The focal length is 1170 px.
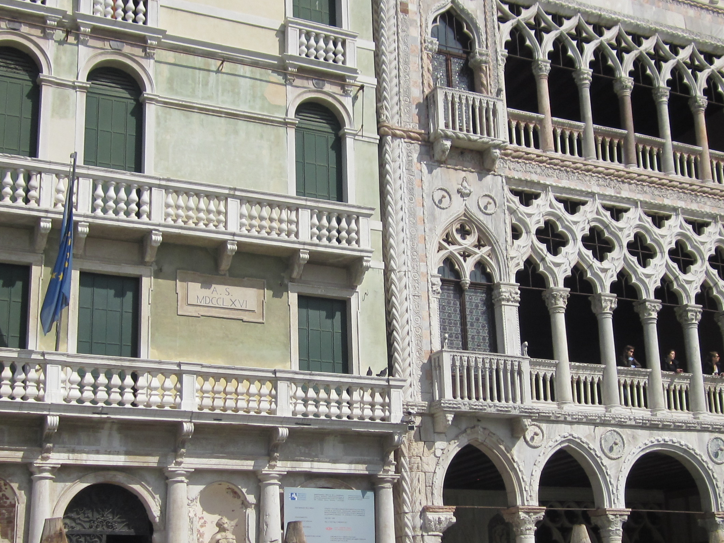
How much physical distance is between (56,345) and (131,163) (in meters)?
3.36

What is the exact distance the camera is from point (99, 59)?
62.3ft

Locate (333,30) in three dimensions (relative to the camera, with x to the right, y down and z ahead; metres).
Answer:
(-0.51, -4.29, 21.01)

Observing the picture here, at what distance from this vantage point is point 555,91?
26434mm

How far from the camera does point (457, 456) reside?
875 inches

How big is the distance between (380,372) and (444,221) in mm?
3243

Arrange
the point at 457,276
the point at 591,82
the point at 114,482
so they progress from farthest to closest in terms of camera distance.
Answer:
the point at 591,82, the point at 457,276, the point at 114,482

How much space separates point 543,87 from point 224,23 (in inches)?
265

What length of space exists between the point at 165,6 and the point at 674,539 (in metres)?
16.2

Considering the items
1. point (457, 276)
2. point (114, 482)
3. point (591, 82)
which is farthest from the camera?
point (591, 82)

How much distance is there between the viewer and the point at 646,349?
75.0 feet

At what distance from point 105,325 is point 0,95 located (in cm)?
396

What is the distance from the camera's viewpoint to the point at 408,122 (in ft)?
70.3

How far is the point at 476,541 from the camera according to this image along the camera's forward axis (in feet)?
78.8

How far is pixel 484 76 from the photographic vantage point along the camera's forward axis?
2251 cm

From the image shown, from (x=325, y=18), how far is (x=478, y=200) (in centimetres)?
435

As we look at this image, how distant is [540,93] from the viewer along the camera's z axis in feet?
76.7

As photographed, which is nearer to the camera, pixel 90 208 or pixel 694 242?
pixel 90 208

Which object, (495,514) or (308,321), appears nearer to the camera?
(308,321)

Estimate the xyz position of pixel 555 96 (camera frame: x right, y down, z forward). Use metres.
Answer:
(4.37, -3.95, 26.62)

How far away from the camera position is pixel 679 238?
23.8 meters

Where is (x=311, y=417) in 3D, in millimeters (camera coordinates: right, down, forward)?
(-790, 2289, 18234)
